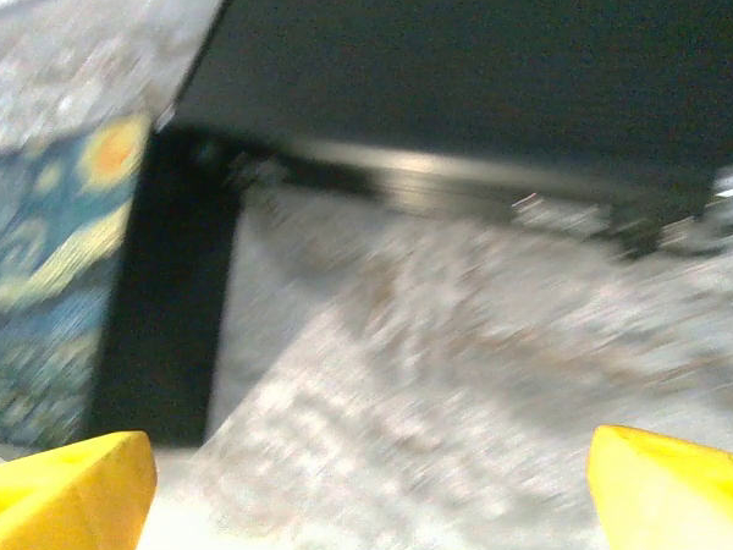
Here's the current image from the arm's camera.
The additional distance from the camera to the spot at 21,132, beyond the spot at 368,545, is 24.5 cm.
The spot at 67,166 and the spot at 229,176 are 8.8 cm apart.
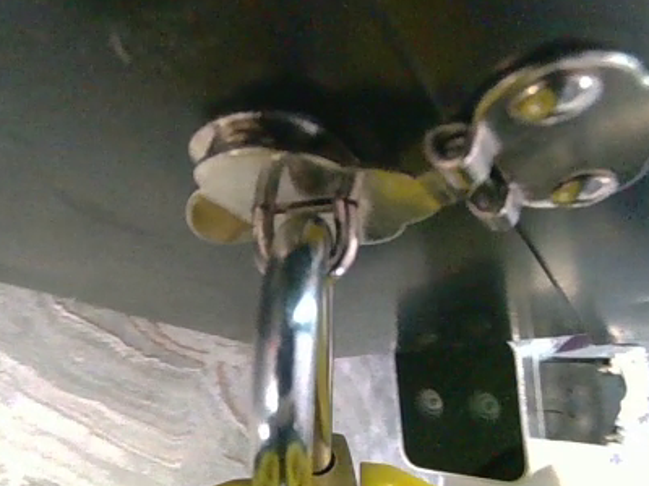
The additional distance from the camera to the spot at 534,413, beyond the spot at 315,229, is 10.9 cm.
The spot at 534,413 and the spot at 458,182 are 12.9 cm apart.
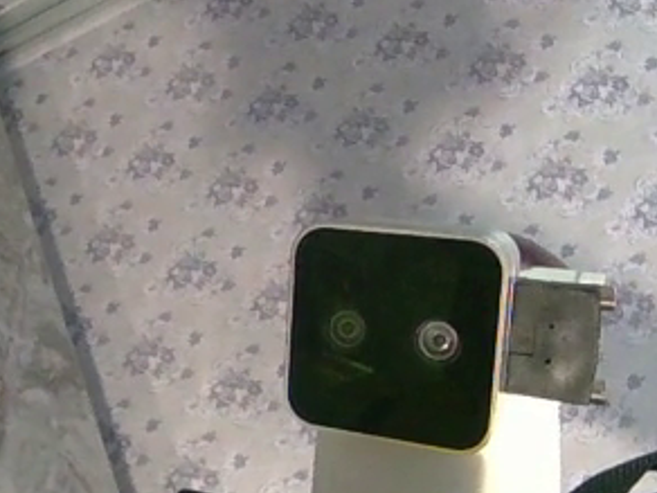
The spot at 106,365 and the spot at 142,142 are 21.6 cm apart.
